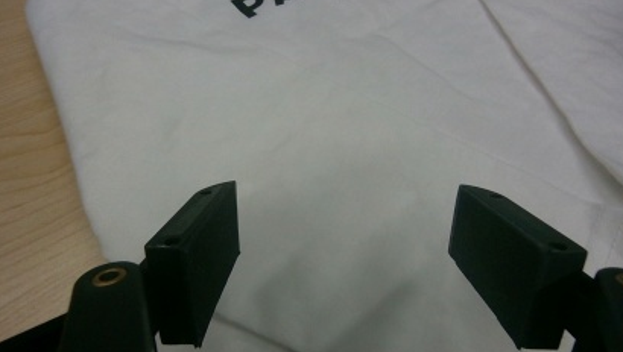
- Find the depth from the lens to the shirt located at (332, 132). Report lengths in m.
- Approximately 0.157 meters.
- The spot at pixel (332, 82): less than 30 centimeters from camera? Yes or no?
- Yes.
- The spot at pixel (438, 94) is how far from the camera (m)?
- I'd estimate 0.170 meters.
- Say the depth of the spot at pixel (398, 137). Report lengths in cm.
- Approximately 15.6 centimeters.
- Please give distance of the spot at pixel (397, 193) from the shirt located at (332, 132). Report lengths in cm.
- It's about 4.2 centimeters.
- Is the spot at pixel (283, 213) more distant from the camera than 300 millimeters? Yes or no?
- No.
